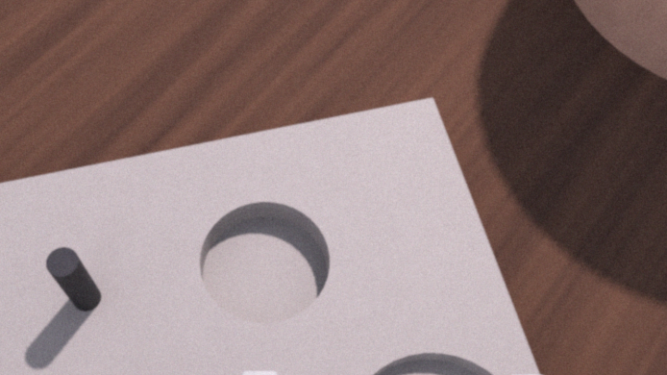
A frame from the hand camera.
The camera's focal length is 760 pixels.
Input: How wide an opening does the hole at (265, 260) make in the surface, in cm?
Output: 2.7
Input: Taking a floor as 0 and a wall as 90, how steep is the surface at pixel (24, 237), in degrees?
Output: 0
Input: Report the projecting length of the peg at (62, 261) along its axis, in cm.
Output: 2.0
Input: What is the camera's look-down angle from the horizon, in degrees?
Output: 63
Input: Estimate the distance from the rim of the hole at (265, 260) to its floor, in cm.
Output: 0.8
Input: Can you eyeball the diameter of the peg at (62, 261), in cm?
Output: 0.6
